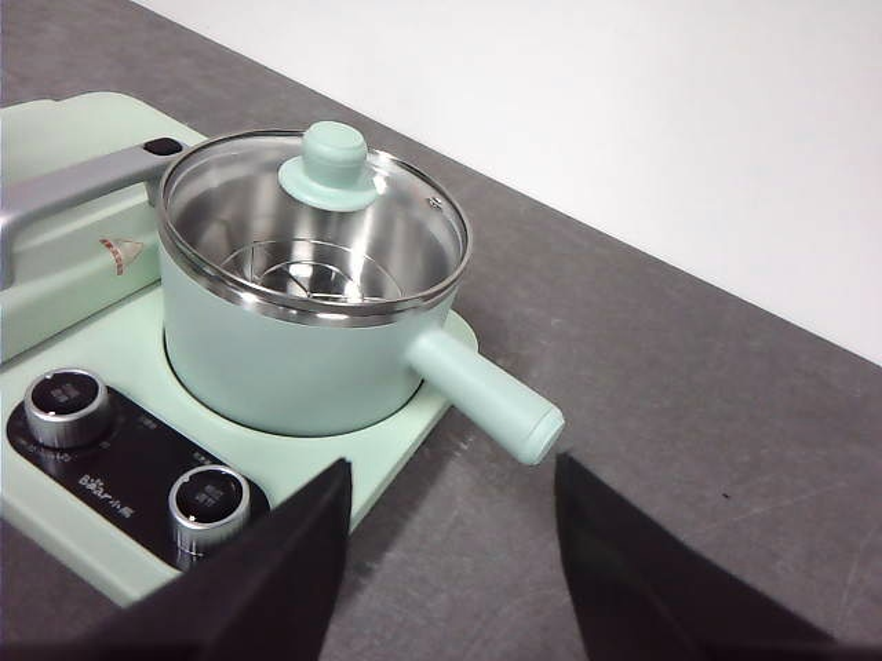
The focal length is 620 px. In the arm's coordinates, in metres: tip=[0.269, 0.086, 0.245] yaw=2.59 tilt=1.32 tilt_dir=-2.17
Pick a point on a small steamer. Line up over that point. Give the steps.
Small steamer: at (277, 358)
Going straight down, the gripper lands: below the image
Gap right in the image ≈ -0.061 m
Gap up in the image ≈ 0.142 m
Image right, in the arm's axes = (cos(yaw), sin(yaw)) = (cos(2.59), sin(2.59)) = (-0.852, 0.524)
Image up, in the arm's axes = (-sin(yaw), cos(yaw)) = (-0.524, -0.852)
Move = gap right × image right + gap up × image up = -0.061 × (-0.852, 0.524) + 0.142 × (-0.524, -0.852) = (-0.022, -0.153) m
Target = tip + move = (0.269, 0.086) + (-0.022, -0.153) = (0.247, -0.067) m
Length of the move = √((-0.022)² + (-0.153)²) = 0.155 m
Lined up to begin with (within 0.02 m)? 0.155 ≥ 0.02, so no
